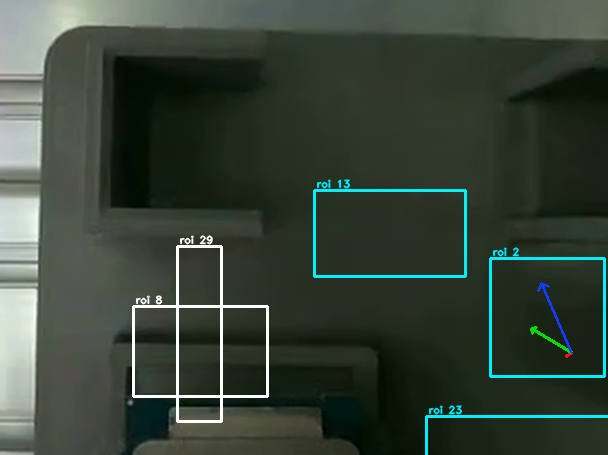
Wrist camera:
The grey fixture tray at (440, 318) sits 0.190 m from the camera.
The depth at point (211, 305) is 0.182 m.
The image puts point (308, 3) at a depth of 0.190 m.
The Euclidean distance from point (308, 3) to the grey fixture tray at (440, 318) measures 0.080 m.
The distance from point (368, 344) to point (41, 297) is 0.076 m.
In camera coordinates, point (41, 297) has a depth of 0.176 m.
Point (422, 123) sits 0.189 m from the camera.
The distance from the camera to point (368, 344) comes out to 0.188 m.
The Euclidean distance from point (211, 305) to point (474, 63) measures 0.083 m.
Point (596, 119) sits 0.194 m from the camera.
